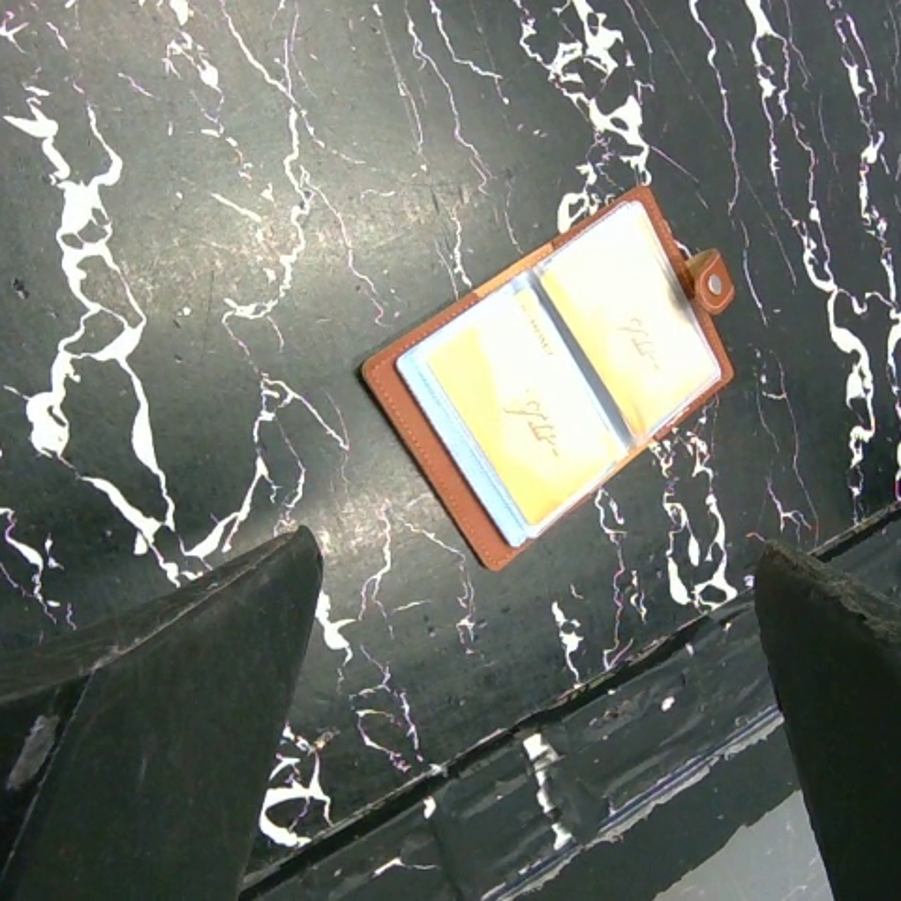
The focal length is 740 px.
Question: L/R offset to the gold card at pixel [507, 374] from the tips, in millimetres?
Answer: left 13

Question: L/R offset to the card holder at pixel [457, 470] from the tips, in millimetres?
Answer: left 34

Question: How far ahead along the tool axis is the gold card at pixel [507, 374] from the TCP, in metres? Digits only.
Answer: 0.139

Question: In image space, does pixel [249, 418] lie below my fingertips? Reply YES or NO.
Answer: NO

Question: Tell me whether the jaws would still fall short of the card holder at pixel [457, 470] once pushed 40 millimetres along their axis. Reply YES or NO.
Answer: YES

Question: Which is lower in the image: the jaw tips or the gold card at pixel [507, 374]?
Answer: the jaw tips

